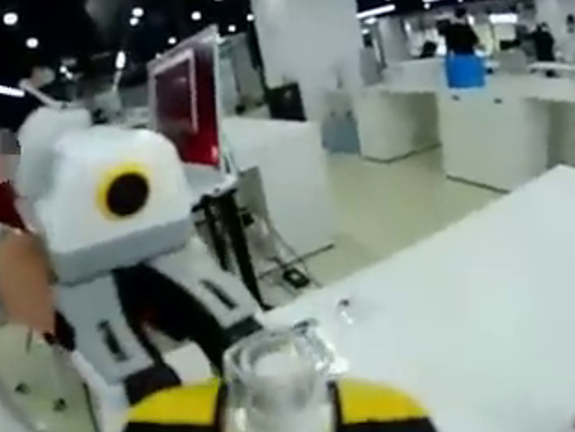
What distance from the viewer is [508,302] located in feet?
1.54

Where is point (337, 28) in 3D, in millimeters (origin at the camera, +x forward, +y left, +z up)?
(4336, -619, 2273)

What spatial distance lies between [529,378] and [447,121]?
2.75 metres

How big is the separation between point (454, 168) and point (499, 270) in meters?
2.56

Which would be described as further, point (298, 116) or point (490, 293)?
point (298, 116)

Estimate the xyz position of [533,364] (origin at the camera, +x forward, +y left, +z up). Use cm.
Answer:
(35.5, -27.9, -16.9)

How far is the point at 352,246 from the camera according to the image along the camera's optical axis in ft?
7.41

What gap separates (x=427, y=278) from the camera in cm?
57.4

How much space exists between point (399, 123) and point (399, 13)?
2.30 m

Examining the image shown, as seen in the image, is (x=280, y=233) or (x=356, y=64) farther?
(x=356, y=64)

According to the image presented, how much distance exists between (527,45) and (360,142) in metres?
2.97

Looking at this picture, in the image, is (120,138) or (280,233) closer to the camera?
(120,138)

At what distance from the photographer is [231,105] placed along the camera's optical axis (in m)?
5.34

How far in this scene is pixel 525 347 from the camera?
1.259 ft

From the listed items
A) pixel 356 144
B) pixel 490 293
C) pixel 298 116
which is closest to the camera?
pixel 490 293

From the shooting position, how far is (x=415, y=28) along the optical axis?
486.4 centimetres

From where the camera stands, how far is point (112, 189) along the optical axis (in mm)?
156

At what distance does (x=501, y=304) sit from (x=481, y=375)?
13.9 cm

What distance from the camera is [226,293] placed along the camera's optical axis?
0.605ft

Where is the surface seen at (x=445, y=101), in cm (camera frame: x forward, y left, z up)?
(268.8, -119.8, 86.0)

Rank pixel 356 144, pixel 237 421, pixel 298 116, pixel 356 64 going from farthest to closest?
1. pixel 298 116
2. pixel 356 144
3. pixel 356 64
4. pixel 237 421

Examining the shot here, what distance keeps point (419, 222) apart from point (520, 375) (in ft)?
6.92

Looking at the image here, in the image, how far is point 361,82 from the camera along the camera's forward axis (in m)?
3.74
